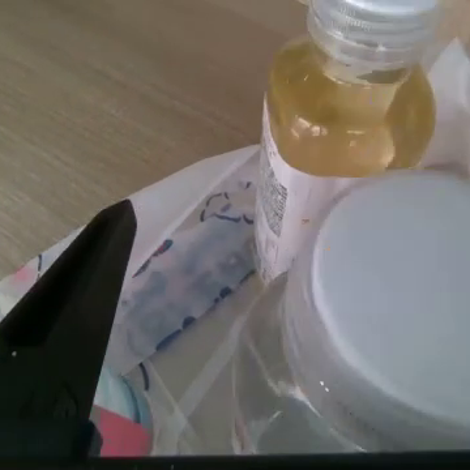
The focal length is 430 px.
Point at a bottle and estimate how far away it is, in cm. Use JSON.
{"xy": [350, 110], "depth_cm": 14.1}
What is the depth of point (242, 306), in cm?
25.0
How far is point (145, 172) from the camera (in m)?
0.294
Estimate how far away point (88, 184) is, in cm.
28.7
